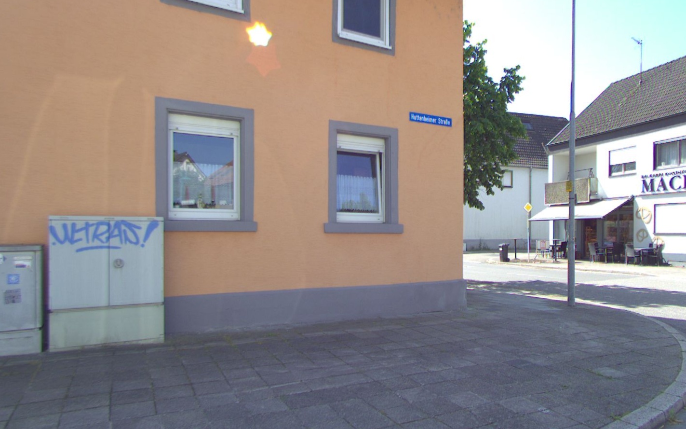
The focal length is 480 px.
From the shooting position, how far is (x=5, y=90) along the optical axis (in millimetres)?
5662

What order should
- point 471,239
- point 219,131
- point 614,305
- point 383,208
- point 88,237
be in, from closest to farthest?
point 88,237
point 219,131
point 383,208
point 614,305
point 471,239

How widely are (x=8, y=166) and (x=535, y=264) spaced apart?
21495 mm

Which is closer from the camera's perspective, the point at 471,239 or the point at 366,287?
the point at 366,287

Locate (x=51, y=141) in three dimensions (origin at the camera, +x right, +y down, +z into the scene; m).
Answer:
(-3.34, -0.80, 5.84)

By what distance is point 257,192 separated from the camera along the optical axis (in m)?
6.89

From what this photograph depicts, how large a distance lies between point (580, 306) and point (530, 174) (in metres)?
33.0

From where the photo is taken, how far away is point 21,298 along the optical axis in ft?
17.2

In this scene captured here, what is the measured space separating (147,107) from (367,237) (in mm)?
3520

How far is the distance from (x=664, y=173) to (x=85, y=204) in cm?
2274

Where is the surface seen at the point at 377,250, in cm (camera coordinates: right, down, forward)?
(56, 56, 767)

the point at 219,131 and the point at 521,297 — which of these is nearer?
the point at 219,131

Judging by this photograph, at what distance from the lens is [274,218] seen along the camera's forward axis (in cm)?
697

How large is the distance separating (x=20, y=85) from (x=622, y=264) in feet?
71.8

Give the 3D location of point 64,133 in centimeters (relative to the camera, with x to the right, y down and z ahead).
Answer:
(-322, -90, 589)

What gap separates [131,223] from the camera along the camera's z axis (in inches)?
226

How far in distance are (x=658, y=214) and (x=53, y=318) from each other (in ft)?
76.8

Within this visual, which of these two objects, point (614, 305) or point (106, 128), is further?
point (614, 305)

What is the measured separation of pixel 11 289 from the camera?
5214 millimetres

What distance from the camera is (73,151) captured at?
19.5ft

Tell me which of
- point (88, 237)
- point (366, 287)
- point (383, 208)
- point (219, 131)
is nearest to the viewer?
point (88, 237)

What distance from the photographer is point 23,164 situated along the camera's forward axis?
5.72m

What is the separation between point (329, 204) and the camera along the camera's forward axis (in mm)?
7362
